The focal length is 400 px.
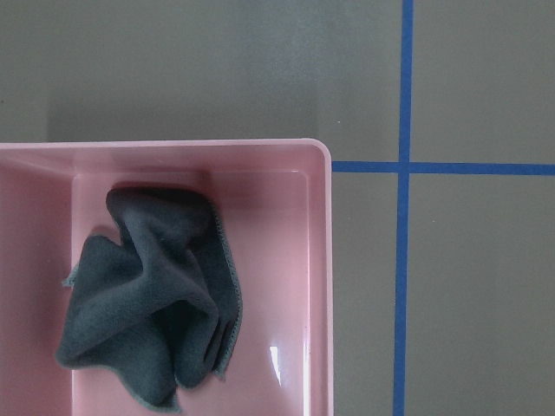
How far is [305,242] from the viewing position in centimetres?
36.9

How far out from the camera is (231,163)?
339mm

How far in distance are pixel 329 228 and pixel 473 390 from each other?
23.0cm

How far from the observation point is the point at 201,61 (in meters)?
0.377

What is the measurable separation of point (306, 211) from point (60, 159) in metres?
0.210

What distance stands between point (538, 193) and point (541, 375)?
0.165 metres

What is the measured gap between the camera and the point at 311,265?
0.363m

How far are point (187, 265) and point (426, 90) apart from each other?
0.268 m

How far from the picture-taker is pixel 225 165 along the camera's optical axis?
347 mm

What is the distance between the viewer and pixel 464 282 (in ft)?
1.197

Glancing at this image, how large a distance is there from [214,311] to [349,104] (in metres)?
0.221

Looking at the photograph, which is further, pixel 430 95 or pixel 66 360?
pixel 430 95

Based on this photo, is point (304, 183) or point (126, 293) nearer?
point (126, 293)

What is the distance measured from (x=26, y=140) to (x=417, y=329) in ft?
1.337

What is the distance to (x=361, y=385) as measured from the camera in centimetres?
36.6

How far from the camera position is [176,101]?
378mm

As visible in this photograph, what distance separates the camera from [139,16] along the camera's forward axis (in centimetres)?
38.0

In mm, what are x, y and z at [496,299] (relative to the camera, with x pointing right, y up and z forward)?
(198, -84, 363)

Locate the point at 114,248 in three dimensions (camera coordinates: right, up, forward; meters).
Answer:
(-0.146, -0.037, 0.358)

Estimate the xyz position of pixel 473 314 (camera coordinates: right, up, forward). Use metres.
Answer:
(0.177, -0.098, 0.364)

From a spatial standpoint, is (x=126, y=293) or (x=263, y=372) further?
(x=263, y=372)
